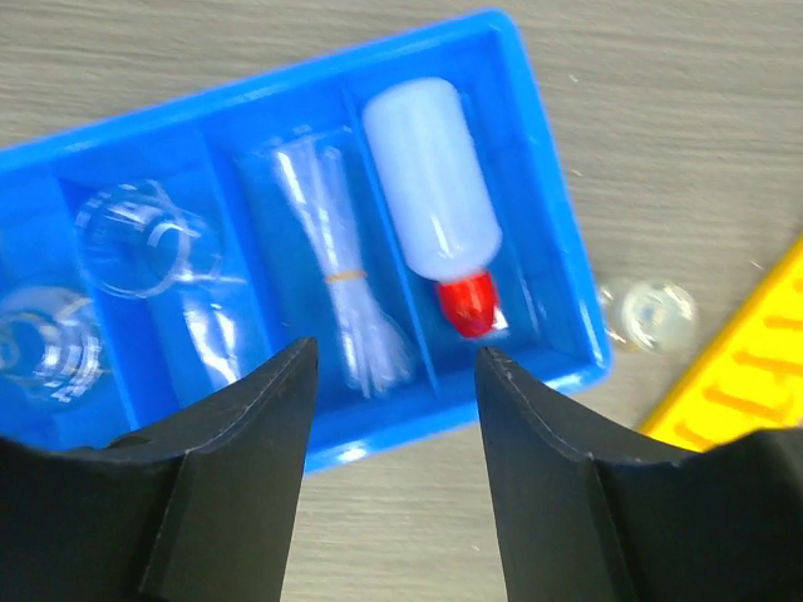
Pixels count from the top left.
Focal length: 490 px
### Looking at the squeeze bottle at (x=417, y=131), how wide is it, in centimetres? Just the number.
5.7

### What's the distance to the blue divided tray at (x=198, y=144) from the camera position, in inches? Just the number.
10.7

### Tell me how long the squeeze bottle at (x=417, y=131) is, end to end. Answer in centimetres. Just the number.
15.1

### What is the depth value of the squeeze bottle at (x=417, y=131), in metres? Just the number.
0.272

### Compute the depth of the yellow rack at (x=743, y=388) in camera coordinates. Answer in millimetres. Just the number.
328

